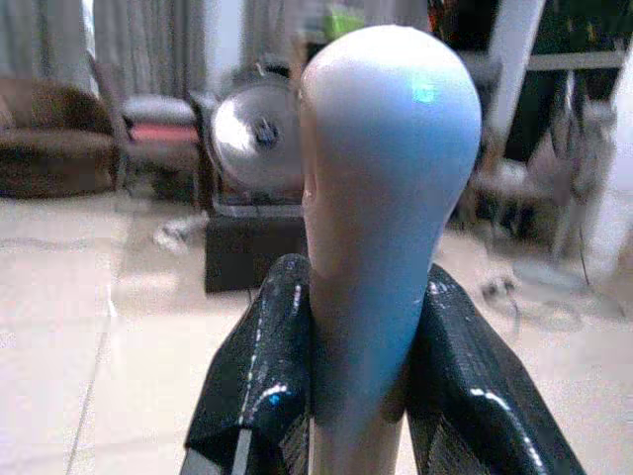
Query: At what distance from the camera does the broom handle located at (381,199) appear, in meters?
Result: Approximately 0.058 m.
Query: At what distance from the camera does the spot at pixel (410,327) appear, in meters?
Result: Approximately 0.067 m.
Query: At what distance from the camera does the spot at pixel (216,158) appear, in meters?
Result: Approximately 1.361 m.
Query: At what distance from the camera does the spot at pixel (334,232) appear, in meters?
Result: Approximately 0.060 m.
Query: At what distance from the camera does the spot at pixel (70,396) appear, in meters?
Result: Approximately 0.922 m.
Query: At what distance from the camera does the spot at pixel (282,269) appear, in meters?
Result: Approximately 0.076 m.
